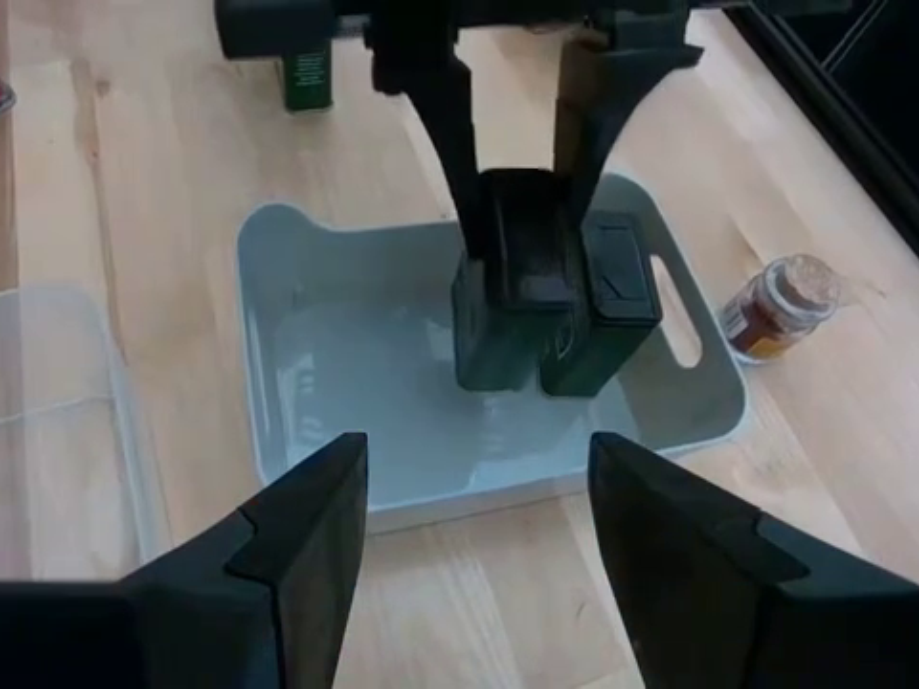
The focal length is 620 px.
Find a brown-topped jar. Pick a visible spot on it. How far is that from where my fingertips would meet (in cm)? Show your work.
Where the fingertips would meet: at (479, 452), depth ≈ 10.9 cm
Brown-topped jar: at (780, 307), depth ≈ 31.1 cm
Forward = object depth - fingertip depth = 31.1 - 10.9 = 20.2 cm
Right of the fingertips ≈ 17.2 cm
Down from the fingertips ≈ -3.8 cm
Distance = sqrt(forward^2 + right^2 + down^2) = sqrt(20.2^2 + 17.2^2 + (-3.8)^2) = 26.8 cm
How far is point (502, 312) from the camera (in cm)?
22.2
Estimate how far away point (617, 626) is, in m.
0.28
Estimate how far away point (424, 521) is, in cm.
28.0
